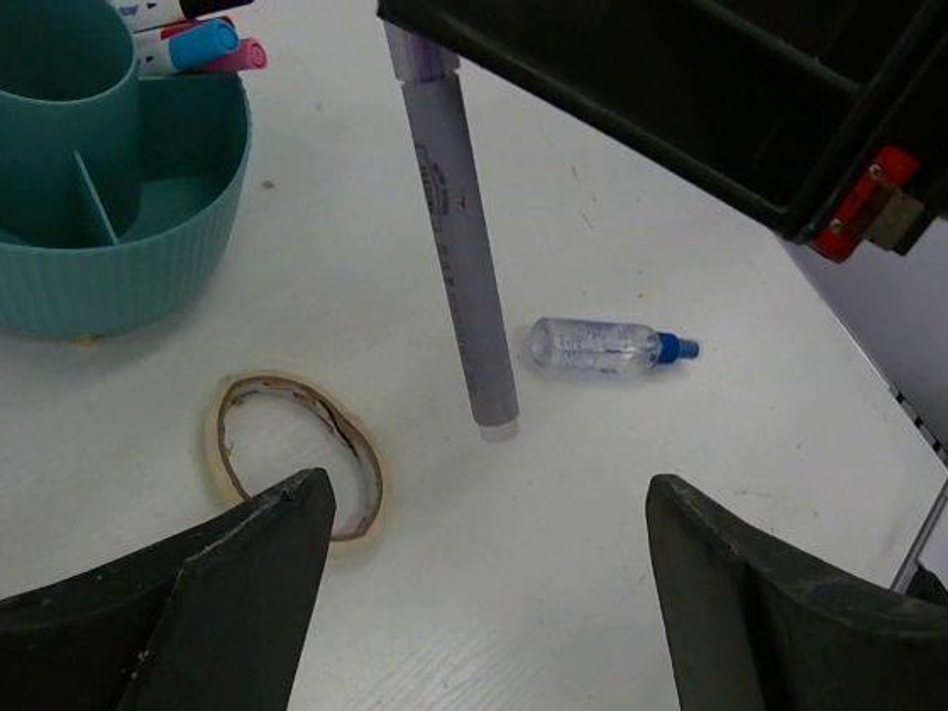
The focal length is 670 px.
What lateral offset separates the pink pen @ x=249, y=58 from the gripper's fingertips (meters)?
0.104 m left
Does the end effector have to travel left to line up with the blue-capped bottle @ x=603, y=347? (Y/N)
N
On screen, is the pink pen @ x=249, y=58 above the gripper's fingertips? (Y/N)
Y
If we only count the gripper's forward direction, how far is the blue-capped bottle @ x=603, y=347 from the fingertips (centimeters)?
22.5 cm
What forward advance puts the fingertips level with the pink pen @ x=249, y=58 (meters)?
0.204 m
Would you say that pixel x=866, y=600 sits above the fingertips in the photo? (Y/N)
N
